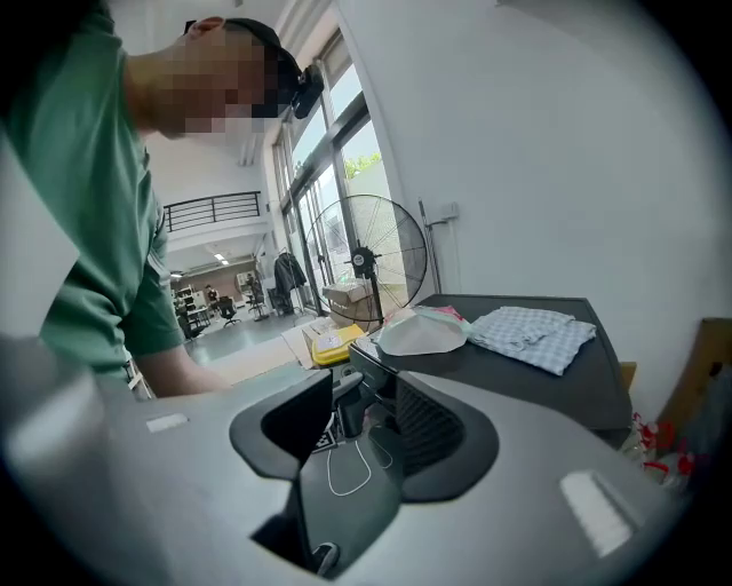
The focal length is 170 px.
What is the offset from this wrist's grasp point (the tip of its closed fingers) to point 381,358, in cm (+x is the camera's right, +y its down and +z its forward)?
(4.7, 10.6, 25.7)

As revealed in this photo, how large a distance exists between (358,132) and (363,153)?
296 mm

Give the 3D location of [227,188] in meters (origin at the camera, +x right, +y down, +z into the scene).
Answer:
(-4.089, -2.962, 3.964)

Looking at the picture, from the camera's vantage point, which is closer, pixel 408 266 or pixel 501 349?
pixel 501 349

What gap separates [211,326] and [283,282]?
13.283ft

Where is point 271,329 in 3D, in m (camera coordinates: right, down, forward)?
(-2.018, 0.930, 3.492)

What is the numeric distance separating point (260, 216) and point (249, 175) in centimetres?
154.7

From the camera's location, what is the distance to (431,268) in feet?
3.167

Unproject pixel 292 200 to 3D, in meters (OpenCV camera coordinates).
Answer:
(-1.446, -1.752, 3.165)

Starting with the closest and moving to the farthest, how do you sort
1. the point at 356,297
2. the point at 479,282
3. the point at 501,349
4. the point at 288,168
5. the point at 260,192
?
the point at 501,349, the point at 479,282, the point at 356,297, the point at 288,168, the point at 260,192

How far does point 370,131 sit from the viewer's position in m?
1.415

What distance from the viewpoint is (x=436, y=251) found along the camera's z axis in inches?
37.46

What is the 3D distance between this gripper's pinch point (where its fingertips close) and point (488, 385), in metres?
0.248

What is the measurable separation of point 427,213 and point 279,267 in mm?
3122

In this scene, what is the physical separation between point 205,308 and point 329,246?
228.80 inches

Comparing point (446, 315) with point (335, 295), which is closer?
point (446, 315)

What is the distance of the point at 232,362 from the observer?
228.6 centimetres

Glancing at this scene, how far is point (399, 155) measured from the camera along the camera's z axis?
0.940m

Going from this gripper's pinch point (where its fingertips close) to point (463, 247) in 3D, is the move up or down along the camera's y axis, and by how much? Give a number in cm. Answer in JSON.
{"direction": "up", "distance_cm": 26.0}

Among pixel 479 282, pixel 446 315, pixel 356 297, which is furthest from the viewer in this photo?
pixel 356 297

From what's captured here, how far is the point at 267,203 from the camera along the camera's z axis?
3934mm

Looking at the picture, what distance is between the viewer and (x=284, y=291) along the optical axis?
3.384 meters

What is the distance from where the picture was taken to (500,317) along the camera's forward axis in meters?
0.357

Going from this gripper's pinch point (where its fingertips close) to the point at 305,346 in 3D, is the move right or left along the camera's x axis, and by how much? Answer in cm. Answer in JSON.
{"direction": "left", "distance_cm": 78.9}

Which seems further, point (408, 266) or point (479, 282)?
point (408, 266)

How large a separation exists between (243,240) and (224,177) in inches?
82.62

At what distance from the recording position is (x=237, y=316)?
16.528ft
